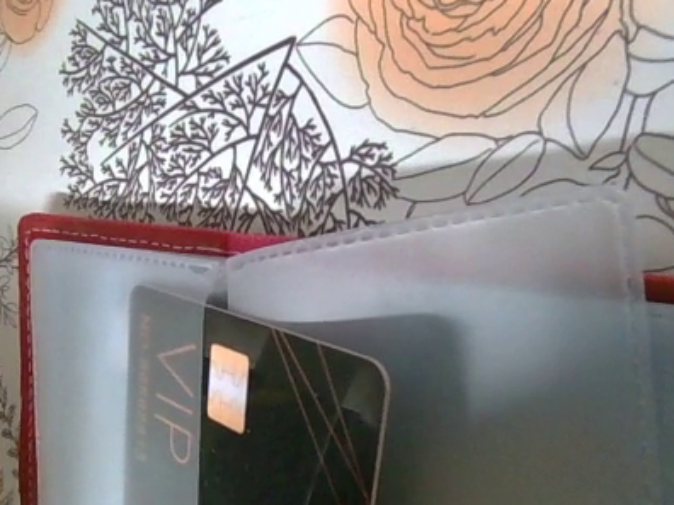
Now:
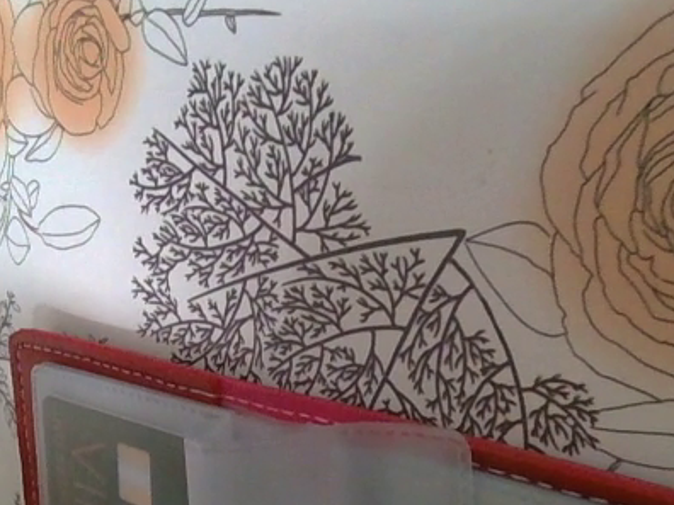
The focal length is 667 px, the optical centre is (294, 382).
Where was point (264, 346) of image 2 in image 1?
[156, 186]
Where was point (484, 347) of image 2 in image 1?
[313, 133]
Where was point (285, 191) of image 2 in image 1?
[170, 44]
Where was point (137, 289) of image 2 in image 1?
[63, 167]
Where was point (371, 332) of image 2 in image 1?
[233, 147]
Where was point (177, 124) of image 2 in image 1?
[94, 11]
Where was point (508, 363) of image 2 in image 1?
[330, 141]
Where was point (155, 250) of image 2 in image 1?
[77, 127]
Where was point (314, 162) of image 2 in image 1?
[189, 12]
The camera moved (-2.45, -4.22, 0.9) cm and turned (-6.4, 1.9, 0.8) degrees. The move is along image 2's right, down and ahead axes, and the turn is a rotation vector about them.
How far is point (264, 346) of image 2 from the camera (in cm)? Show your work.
Same point in image 1: (156, 186)
Lens distortion: small
With the camera's turn undone = (156, 186) rotated by (6.4, -1.9, -0.8) degrees = (123, 102)
Shift in y = 102 - 346 = -244 px
Pixels from centre = 102 - 382 = -280 px
Depth = (focal length × move down - pixels from centre × move ahead) / shift = (667 × (-4.22) - (-280) × 0.9) / (-244) = (-2814.74 - (-252)) / (-244) = -2562.74 / (-244) = 10.5 cm
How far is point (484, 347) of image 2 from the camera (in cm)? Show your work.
Same point in image 1: (313, 133)
Lens distortion: small
With the camera's turn undone = (313, 133) rotated by (6.4, -1.9, -0.8) degrees = (287, 44)
Shift in y = 44 - 347 = -303 px
Pixels from centre = 44 - 382 = -338 px
Depth = (focal length × move down - pixels from centre × move ahead) / shift = (667 × (-4.22) - (-338) × 0.9) / (-303) = (-2814.74 - (-304.2)) / (-303) = -2510.54 / (-303) = 8.3 cm
